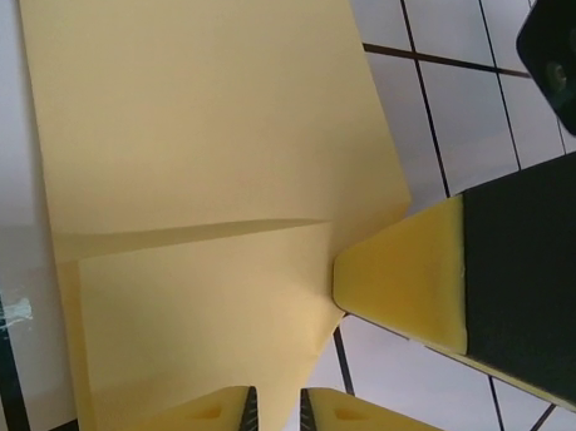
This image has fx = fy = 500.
Q1. How far back is pixel <464, 63> relative to pixel <266, 379>, as seen by the camera, in millimeters?
A1. 142 millimetres

Q2. How far back is pixel <192, 177> relative to pixel <341, 399>, as seen by the camera, in millimeters?
A2. 54 millimetres

Q3. How far back is pixel <210, 28> relative to pixel <438, 340>, as seen by the camera, in millimeters?
A3. 46 millimetres

Q4. Tell me the distance from the camera to pixel <206, 88>. Give it in millimeters.
A4. 146 millimetres

